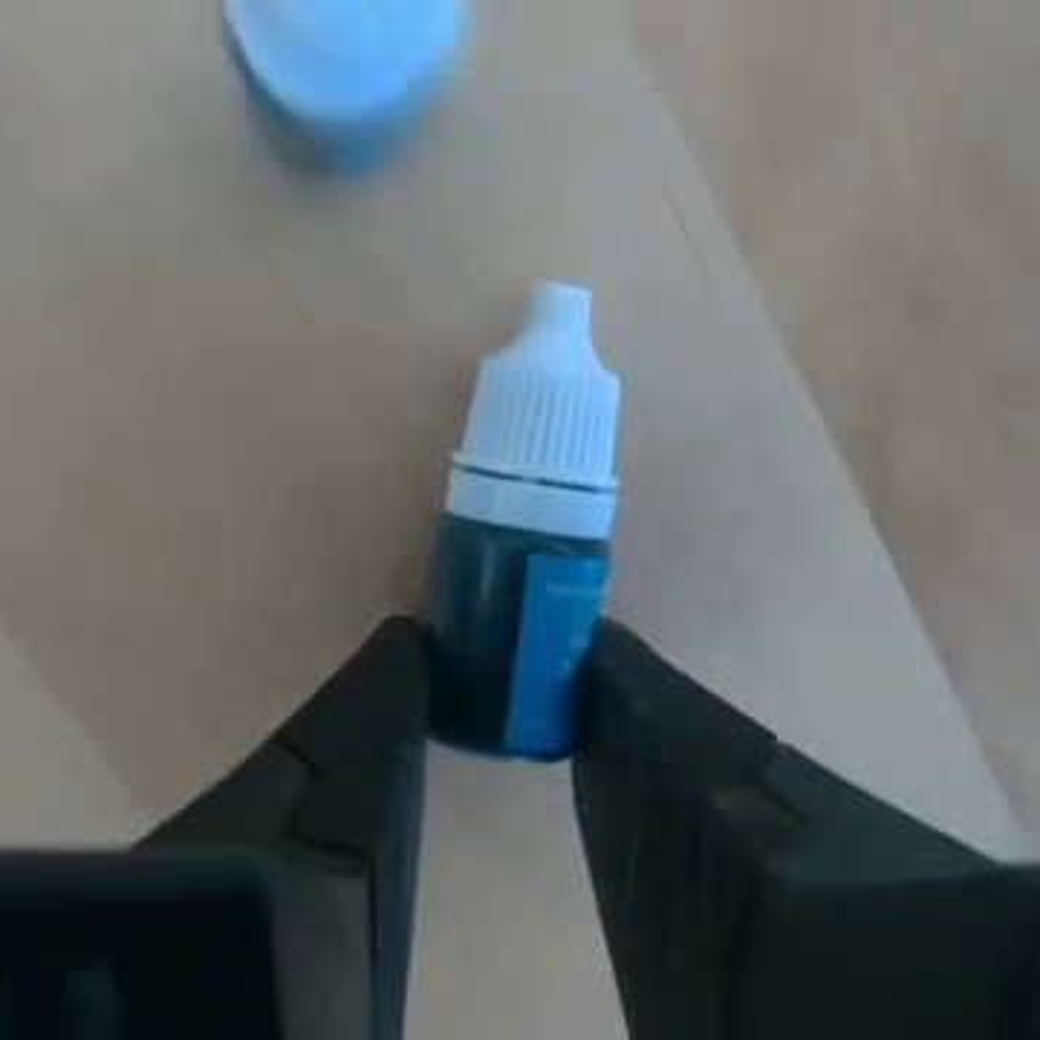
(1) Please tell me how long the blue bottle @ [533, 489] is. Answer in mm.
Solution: Approx. 50 millimetres.
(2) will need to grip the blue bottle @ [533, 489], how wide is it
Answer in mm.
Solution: Approx. 17 millimetres.
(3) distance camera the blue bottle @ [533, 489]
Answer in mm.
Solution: Approx. 94 millimetres.
